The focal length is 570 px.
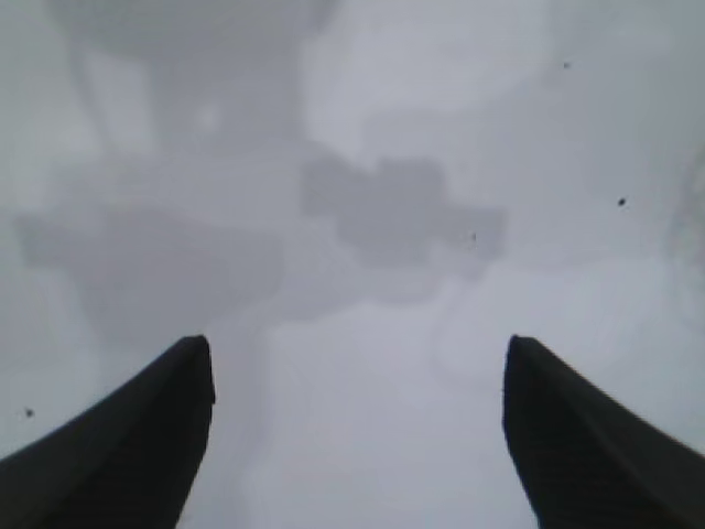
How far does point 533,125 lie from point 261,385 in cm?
14.2

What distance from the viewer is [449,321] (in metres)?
0.223

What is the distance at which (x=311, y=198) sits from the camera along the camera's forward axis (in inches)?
7.96

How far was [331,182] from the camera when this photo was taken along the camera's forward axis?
0.658ft

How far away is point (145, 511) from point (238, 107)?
0.134m

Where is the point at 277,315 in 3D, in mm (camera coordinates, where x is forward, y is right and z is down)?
(217, -31, 25)

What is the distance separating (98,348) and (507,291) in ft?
0.517

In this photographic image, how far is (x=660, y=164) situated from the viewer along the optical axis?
20.7cm

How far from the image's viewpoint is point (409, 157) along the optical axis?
0.199 m

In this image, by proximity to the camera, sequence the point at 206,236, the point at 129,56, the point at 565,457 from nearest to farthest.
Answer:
the point at 565,457 < the point at 129,56 < the point at 206,236

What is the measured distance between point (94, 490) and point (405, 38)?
0.159m

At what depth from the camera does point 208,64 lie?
18.5 cm

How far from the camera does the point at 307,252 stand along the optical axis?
0.209 metres

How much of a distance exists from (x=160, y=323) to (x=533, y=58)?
163 millimetres

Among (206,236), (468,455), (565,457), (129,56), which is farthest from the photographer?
(468,455)

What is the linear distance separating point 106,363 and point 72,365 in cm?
1.3

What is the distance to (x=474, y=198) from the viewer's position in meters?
0.206

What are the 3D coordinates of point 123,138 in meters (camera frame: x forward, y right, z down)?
(0.191, -0.078, -0.037)

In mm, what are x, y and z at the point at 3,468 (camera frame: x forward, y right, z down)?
(73, -45, 28)

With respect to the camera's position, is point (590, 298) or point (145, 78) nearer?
point (145, 78)

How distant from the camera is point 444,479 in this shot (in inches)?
9.89

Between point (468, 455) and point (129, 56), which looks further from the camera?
point (468, 455)
